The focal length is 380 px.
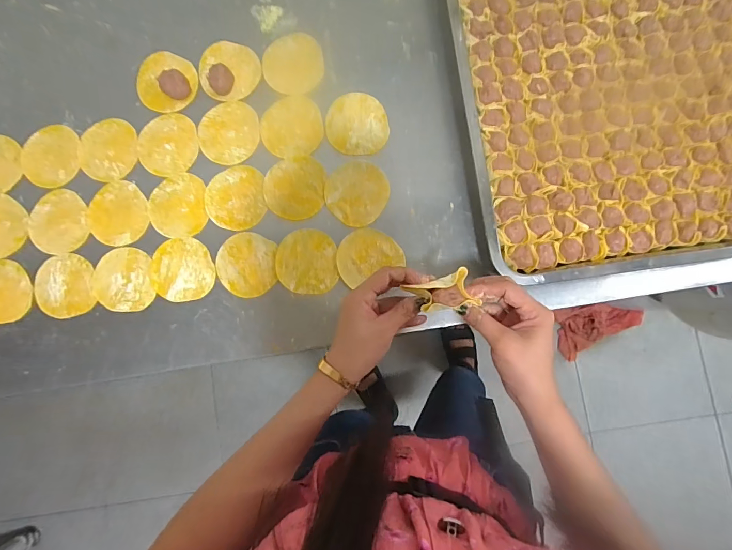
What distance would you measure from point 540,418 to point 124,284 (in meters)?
0.499

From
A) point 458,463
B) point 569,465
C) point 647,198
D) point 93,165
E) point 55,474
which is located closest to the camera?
point 569,465

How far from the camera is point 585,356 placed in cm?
121.5

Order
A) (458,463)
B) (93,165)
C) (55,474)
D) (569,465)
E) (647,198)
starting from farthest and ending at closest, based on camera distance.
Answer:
(55,474) → (93,165) → (647,198) → (458,463) → (569,465)

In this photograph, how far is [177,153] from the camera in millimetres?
497

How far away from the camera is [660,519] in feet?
3.764

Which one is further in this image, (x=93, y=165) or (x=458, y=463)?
(x=93, y=165)

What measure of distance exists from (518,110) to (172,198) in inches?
17.78

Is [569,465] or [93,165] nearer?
[569,465]

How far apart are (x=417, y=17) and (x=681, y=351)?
4.362 ft

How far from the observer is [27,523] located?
46.63 inches

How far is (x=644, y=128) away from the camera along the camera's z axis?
45.8 cm

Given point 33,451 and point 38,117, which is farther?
point 33,451

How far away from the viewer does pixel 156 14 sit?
1.716ft

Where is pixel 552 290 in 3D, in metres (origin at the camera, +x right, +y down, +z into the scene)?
(0.231, 0.020, 0.473)

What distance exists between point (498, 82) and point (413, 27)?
14.4cm

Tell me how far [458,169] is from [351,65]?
0.197 m

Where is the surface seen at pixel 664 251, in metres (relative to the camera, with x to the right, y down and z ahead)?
(0.348, -0.027, 0.447)

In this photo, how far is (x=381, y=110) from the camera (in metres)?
0.498

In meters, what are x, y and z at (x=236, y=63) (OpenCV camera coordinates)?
(-0.172, -0.280, 0.503)

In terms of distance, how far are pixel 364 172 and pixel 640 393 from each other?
4.128 feet

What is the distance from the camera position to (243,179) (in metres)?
0.494

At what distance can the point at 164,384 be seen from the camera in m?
1.250
